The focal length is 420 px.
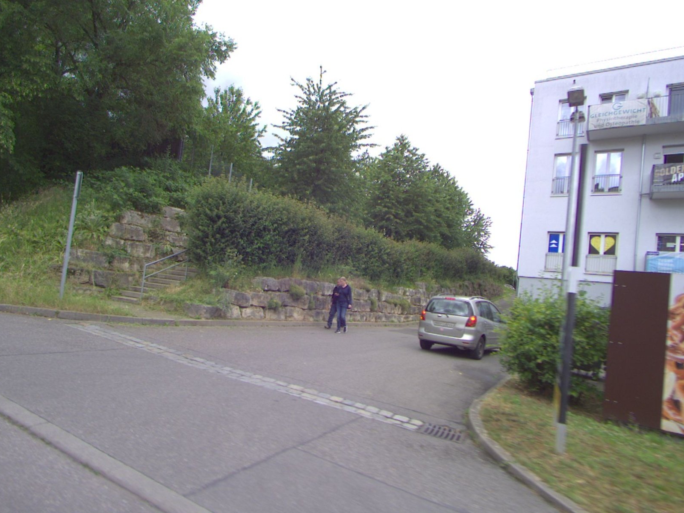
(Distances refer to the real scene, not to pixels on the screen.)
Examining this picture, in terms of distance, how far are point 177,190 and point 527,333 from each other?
49.0 feet

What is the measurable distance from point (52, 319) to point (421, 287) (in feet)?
68.8

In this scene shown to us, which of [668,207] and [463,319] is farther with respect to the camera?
[668,207]

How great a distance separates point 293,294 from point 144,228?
17.8 ft

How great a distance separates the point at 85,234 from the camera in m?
12.2

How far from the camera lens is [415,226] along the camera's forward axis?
34084 mm

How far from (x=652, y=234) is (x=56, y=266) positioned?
88.4ft

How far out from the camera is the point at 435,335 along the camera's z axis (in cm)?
1134

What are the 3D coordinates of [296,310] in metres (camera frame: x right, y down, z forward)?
(-1.50, 1.71, 13.72)

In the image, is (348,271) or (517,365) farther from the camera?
(348,271)

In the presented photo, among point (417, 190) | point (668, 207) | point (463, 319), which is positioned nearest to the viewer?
point (463, 319)

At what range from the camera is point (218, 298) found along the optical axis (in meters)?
10.9

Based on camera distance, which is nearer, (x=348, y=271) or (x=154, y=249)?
(x=154, y=249)

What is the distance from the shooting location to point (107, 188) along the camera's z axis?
14.3 meters

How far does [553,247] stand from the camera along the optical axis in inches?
1009

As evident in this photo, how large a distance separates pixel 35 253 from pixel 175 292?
4.15 metres

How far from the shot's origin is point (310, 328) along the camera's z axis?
1326 centimetres

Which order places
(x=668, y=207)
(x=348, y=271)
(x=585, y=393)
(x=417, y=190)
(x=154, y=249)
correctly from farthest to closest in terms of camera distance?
1. (x=417, y=190)
2. (x=668, y=207)
3. (x=348, y=271)
4. (x=154, y=249)
5. (x=585, y=393)

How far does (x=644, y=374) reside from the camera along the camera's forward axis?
20.0ft

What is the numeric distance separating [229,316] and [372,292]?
927 cm

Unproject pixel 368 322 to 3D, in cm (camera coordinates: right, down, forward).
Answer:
(112, 274, 1815)

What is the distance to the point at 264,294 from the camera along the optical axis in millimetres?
12411

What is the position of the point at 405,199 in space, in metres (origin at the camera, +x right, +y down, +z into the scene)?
(5.27, -4.60, 36.07)
